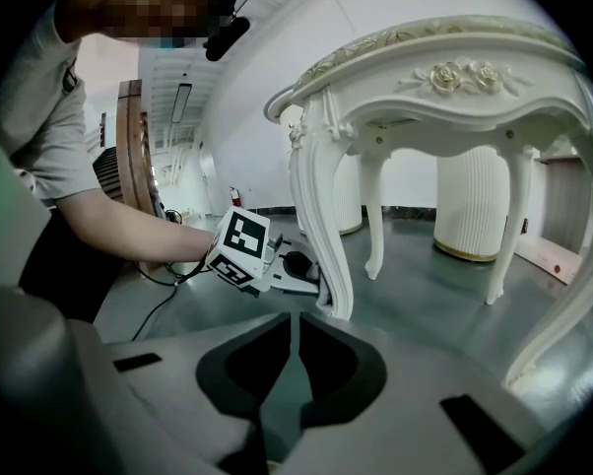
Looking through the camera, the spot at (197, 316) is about 0.3 meters away.
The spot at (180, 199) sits 4.7 meters from the camera.
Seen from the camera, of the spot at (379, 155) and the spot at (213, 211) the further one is the spot at (213, 211).
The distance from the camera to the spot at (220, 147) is 2.3 meters.
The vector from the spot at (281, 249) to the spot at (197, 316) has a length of 0.3 meters.
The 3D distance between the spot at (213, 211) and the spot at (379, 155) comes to 3.9 meters.
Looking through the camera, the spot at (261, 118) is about 1.4 meters away.
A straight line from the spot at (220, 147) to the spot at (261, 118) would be 1.3 meters long.
